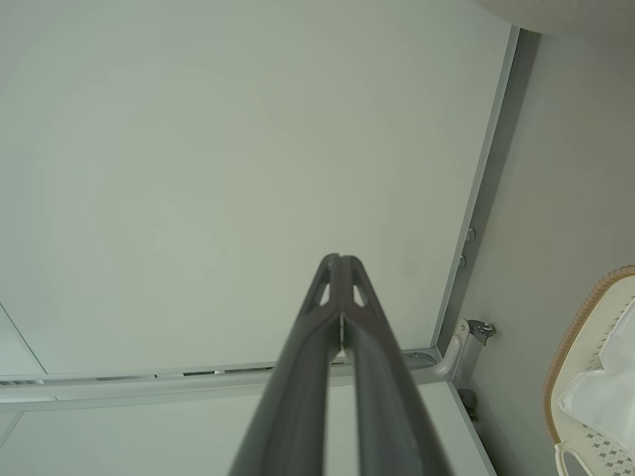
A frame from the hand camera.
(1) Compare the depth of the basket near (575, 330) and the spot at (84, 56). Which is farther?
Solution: The spot at (84, 56).
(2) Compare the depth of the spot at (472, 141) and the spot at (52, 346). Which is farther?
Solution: The spot at (52, 346).
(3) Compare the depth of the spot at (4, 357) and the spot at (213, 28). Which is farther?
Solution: The spot at (4, 357).
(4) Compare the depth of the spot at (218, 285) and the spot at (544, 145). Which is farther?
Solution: The spot at (218, 285).
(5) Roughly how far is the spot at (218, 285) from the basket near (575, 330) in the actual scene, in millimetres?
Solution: ~745 mm
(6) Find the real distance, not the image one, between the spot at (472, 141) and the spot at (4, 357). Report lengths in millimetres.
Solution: That's roughly 1325 mm.
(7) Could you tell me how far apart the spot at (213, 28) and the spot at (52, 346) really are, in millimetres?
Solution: Close to 900 mm.
